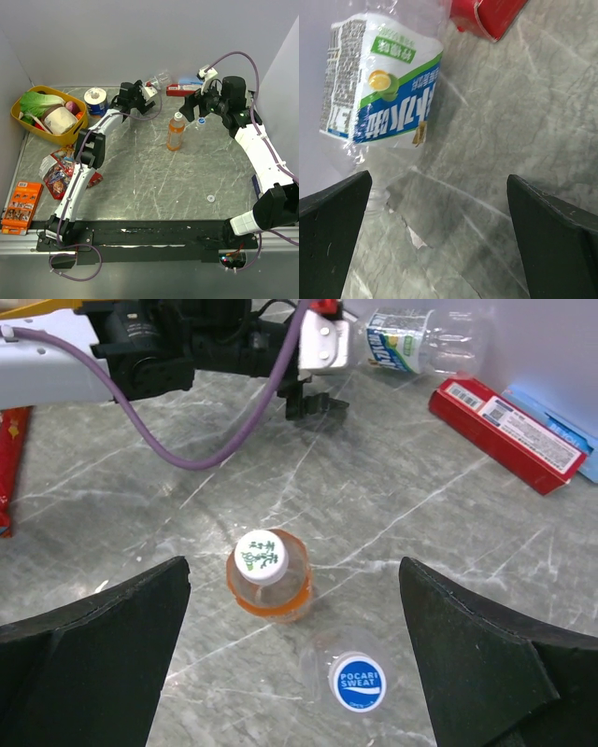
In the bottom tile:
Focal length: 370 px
1. How much is the width of the blue cap @ <358, 681>?
[1] 33 mm
[2] 62 mm
[1] 33 mm
2. depth from camera for the white cap @ <262, 555>
[1] 210 mm
[2] 147 mm
[1] 210 mm
3. Say which is nearer to the lens: the blue cap @ <358, 681> or the red box @ <504, 429>.
[1] the red box
[2] the blue cap
[2] the blue cap
4. Please give distance of the blue cap @ <358, 681> from the red box @ <504, 429>.
[1] 524 mm
[2] 374 mm
[2] 374 mm
